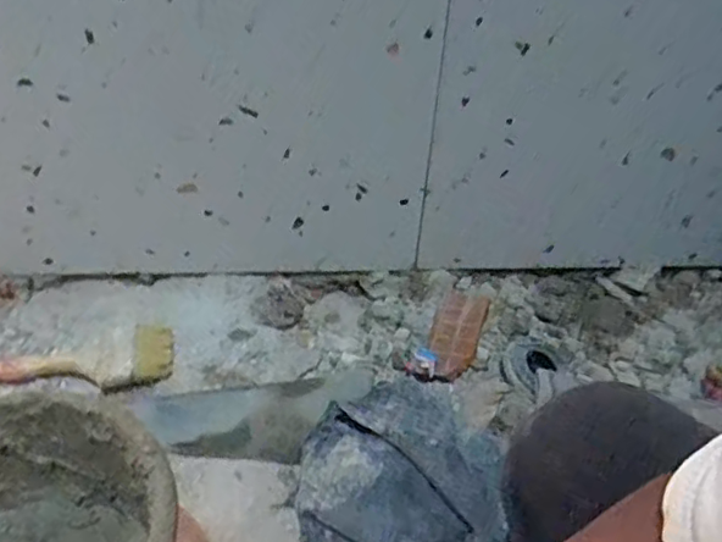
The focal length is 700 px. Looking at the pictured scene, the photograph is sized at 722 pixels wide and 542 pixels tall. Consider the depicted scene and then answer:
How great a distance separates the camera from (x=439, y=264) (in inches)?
39.34

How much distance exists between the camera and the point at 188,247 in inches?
37.33

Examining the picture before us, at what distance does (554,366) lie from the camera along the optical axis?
33.73 inches

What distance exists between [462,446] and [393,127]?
0.405 meters

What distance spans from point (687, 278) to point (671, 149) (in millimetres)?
235

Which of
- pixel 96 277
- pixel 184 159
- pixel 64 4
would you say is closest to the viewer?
pixel 64 4

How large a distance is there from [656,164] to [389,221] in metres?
0.349

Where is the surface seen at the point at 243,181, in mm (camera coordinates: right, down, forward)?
(-151, -115, 898)

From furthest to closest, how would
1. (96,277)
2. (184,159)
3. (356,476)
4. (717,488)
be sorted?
1. (96,277)
2. (184,159)
3. (356,476)
4. (717,488)

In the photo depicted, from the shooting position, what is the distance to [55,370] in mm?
824

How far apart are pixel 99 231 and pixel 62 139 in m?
0.139

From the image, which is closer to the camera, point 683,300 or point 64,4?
point 64,4

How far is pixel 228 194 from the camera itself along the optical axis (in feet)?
2.980

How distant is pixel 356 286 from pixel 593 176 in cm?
35.5

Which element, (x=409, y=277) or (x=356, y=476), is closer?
(x=356, y=476)

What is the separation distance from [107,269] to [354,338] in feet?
1.170

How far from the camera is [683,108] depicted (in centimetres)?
87.5

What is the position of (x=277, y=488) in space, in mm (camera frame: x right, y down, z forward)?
(-87, 228, 731)

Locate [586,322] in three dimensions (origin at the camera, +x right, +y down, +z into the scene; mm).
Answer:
(306, 71, 956)

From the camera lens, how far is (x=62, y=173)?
877 millimetres

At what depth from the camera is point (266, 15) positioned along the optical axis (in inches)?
30.84

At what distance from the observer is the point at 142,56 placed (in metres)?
0.792

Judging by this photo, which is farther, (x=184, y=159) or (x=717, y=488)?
(x=184, y=159)
